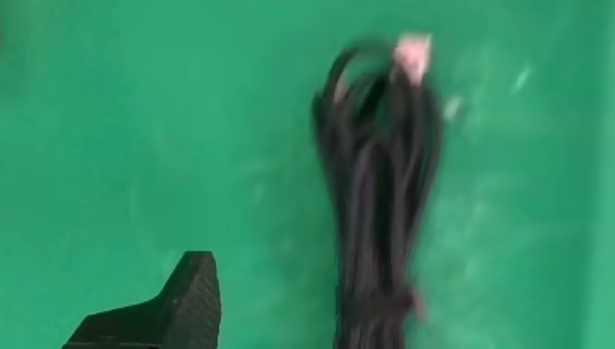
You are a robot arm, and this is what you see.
1. what depth is the point at (x=215, y=109) at
Measure in metres. A rough figure will do.
approx. 0.27 meters
2. depth of the point at (x=292, y=119)
Measure in metres. A rough figure will do.
approx. 0.26 meters
3. Compute the norm of the vector from the point at (x=563, y=294) to the point at (x=19, y=79). Measure in metres. A rough figure will do.
approx. 0.23 meters
4. From where this photo was taken, how far away is the point at (x=3, y=125)? Measure in metres. A rough figure will do.
approx. 0.30 meters
5. Work out how far the point at (x=19, y=79) is from the camera's viewpoint. Measure in metres. A rough figure will do.
approx. 0.29 meters
6. Can you tell how far the point at (x=242, y=122) is from the camera? Measure in metres. A rough figure will do.
approx. 0.27 meters
7. Not the pixel distance, the real one: how far is the point at (x=242, y=122) from the point at (x=215, y=109)? Measure in metres. A rough figure will do.
approx. 0.01 meters
